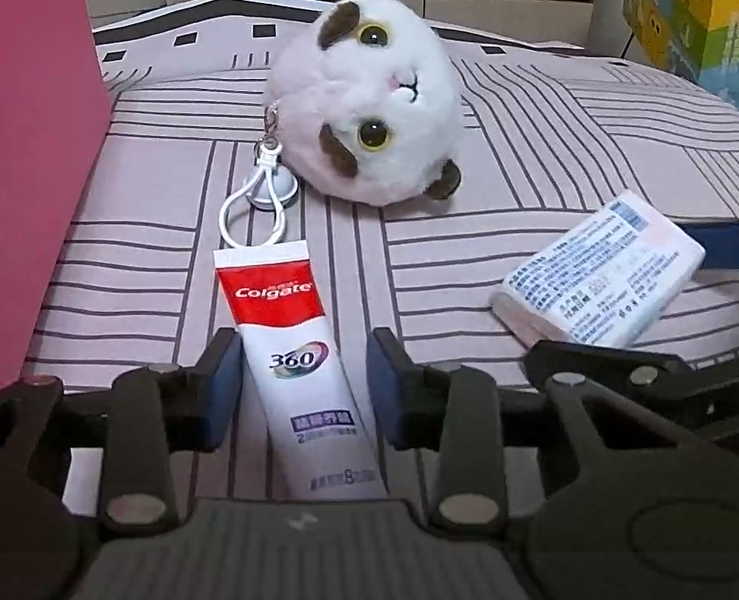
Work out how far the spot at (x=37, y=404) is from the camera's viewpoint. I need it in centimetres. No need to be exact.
I'd estimate 8 centimetres.
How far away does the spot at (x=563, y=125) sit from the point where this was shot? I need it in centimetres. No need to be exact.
Somewhere near 27 centimetres.
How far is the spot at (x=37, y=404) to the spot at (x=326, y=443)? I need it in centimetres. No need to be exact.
Close to 8 centimetres.
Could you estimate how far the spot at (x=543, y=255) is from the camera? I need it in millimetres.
The depth is 178 millimetres.
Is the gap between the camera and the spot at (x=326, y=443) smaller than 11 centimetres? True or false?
false
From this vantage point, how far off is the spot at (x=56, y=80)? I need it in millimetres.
I'd say 175 millimetres.
